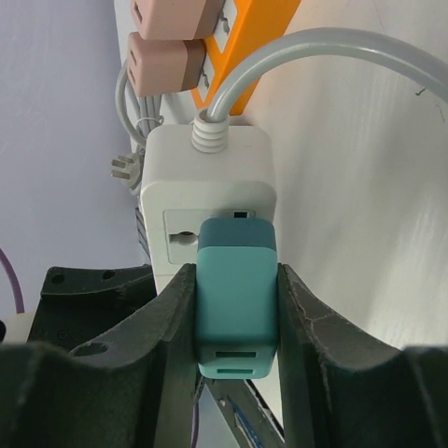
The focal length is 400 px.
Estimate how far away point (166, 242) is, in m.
0.153
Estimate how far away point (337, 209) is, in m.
0.228
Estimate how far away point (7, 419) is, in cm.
3.1
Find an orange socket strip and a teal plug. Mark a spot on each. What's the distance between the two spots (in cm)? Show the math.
Orange socket strip: at (231, 41), depth ≈ 23.7 cm
Teal plug: at (236, 333), depth ≈ 11.8 cm
Gap across the image ≈ 14.0 cm
Depth gap = 23.7 - 11.8 = 11.9 cm
Total distance = sqrt(gap across the image^2 + depth gap^2) = sqrt(14.0^2 + 11.9^2) = 18.4 cm
